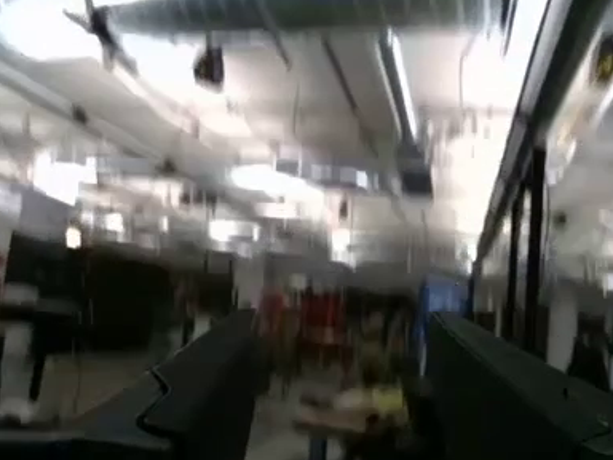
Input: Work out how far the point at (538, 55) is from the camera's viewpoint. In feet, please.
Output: around 7.0 feet
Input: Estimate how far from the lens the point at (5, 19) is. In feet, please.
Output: around 8.5 feet
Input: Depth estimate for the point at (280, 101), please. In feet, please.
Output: around 11.2 feet
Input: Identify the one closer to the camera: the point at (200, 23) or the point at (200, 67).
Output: the point at (200, 23)
